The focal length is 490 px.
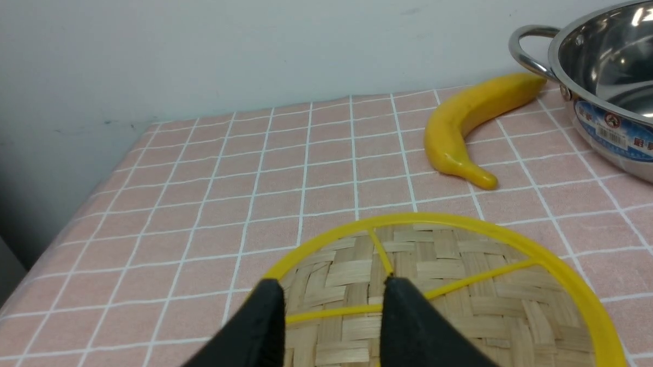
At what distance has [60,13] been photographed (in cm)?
51.6

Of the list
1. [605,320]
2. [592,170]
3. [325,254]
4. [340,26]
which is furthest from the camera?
[340,26]

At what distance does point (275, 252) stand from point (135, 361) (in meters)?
0.12

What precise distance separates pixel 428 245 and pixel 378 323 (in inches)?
2.90

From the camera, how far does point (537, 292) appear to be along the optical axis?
0.919ft

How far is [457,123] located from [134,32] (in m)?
0.35

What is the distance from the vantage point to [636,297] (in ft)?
0.94

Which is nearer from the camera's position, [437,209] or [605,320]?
[605,320]

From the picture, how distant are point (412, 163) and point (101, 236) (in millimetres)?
276

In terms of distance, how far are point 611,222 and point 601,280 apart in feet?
0.19

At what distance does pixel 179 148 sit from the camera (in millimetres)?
530

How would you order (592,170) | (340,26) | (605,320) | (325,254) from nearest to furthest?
1. (605,320)
2. (325,254)
3. (592,170)
4. (340,26)

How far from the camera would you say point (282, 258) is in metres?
0.36

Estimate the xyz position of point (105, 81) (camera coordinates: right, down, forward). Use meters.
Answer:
(-0.251, -0.116, 0.562)

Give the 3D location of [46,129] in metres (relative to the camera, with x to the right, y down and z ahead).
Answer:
(-0.343, -0.066, 0.606)

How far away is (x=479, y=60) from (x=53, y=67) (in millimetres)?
471

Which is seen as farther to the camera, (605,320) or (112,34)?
(112,34)

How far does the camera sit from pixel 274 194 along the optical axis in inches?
17.02

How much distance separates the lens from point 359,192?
0.41 metres

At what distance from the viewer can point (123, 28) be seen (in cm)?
52.3

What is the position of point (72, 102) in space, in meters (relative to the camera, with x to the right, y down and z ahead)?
(-0.298, -0.095, 0.580)

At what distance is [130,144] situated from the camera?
0.61 m

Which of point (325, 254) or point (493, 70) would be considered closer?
point (325, 254)
